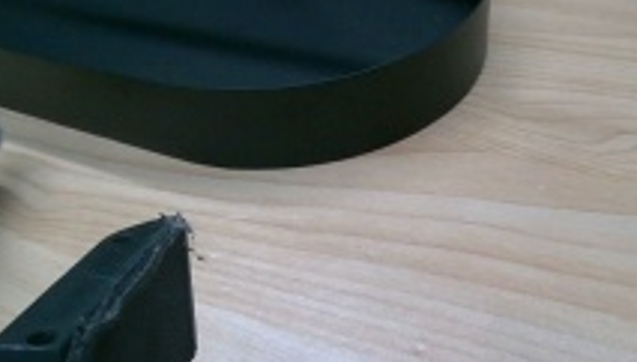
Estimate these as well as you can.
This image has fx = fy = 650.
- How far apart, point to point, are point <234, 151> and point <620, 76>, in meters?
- 0.138 m
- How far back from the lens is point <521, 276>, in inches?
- Point <521, 276> sits about 6.4 in away.
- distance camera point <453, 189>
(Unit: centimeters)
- 19.1 cm, roughly.
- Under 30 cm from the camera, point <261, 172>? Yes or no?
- Yes.
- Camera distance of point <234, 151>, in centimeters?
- About 20.6 cm.
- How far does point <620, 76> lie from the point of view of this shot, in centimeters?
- It's about 22.6 cm away.
